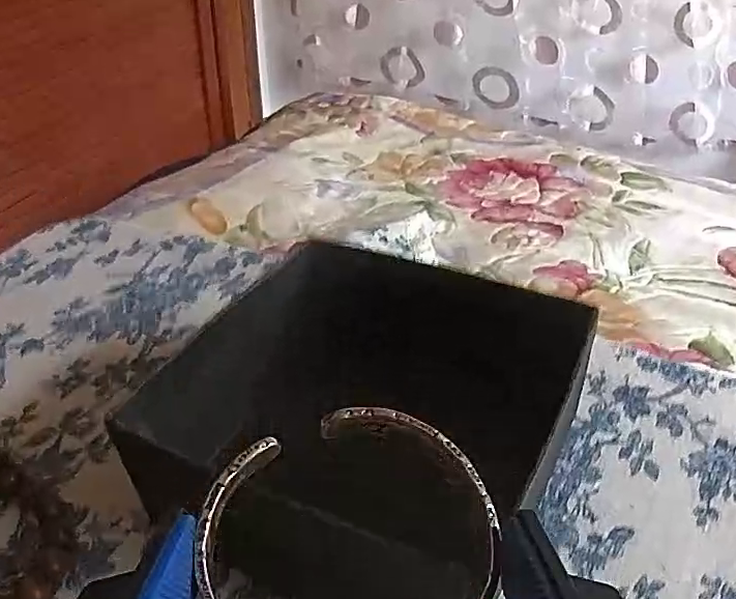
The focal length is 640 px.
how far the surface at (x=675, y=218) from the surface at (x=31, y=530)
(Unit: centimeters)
About 112.3 cm.

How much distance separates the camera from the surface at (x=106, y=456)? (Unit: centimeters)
Roughly 24.9 cm.

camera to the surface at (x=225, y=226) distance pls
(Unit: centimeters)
I'd say 95.9 cm.

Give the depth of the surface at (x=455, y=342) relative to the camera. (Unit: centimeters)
The surface at (x=455, y=342) sits about 25.8 cm away.

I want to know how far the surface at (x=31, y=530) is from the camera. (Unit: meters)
It's 0.215 m away.

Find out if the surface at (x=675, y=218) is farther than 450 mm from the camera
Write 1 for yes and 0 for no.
1

